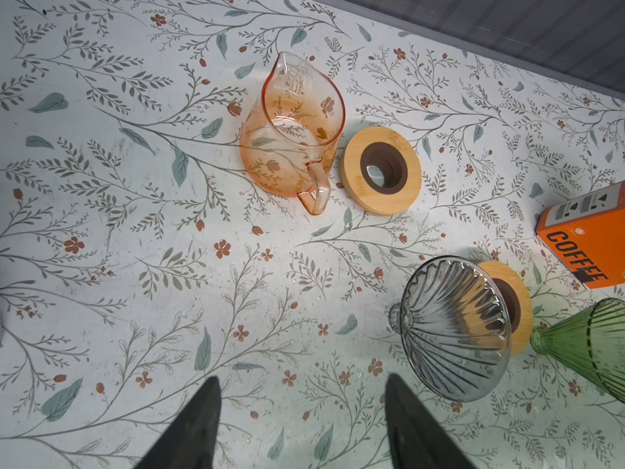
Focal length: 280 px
Q: The orange filter box at (608, 232) would fall on which page of a book spread, right or left, if the image is printed as-is?
A: Right.
Q: Which direction of camera yaw, right or left, would bring the orange filter box at (608, 232) closer to the middle of the image?
A: Right.
